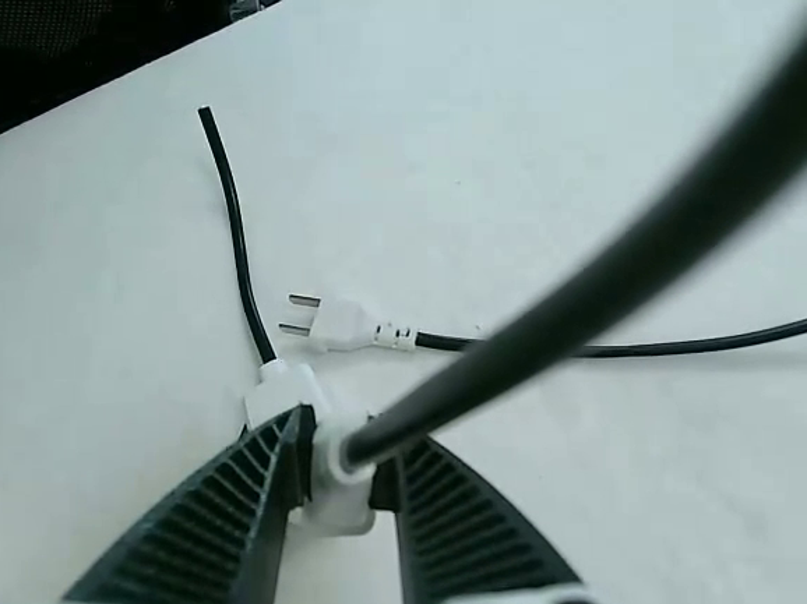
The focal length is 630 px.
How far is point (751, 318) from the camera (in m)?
0.197
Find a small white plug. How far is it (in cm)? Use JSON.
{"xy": [342, 327], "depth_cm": 21.8}
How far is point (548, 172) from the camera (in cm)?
23.5
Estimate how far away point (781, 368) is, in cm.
18.9
